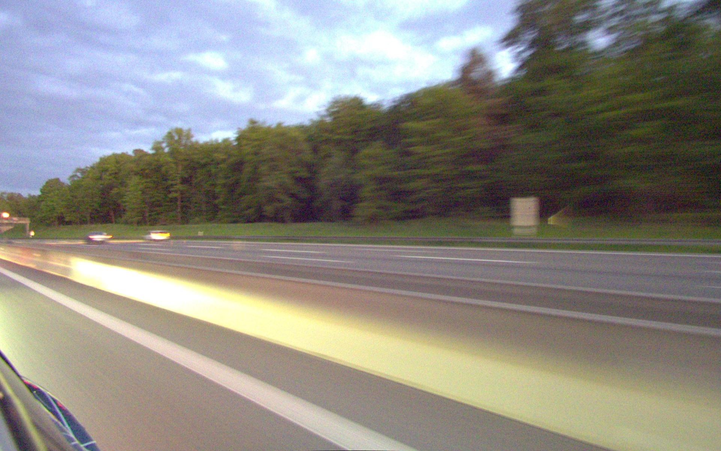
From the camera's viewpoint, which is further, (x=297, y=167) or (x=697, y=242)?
(x=297, y=167)

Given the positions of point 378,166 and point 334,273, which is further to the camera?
point 378,166

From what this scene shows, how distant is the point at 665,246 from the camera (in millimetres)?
20189

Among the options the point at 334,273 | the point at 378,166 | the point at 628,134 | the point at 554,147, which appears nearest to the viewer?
the point at 334,273

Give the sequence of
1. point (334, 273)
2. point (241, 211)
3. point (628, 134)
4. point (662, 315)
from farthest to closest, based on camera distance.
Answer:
point (241, 211), point (628, 134), point (334, 273), point (662, 315)

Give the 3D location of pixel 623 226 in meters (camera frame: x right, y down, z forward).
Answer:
(19.20, 0.11, 26.76)

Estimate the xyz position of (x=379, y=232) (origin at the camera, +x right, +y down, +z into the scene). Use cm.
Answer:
(258, 88, 3949)

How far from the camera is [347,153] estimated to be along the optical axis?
51.3m

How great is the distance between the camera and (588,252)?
65.4 ft

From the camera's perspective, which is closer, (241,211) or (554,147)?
(554,147)

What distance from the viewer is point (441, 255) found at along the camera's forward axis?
19.0 metres

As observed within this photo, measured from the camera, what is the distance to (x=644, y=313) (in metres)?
3.26

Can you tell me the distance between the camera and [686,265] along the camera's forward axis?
13191 mm

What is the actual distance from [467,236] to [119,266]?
2287 cm

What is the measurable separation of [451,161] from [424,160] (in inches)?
134

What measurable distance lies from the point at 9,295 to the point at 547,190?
32.3 meters

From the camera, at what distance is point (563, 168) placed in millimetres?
30746

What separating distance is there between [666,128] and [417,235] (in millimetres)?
19622

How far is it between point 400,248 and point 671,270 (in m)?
16.0

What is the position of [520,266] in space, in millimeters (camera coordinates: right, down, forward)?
(6050, 1492, 13715)

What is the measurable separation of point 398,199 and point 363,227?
786 centimetres

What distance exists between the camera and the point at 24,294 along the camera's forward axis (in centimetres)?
912

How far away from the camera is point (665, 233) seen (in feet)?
79.7
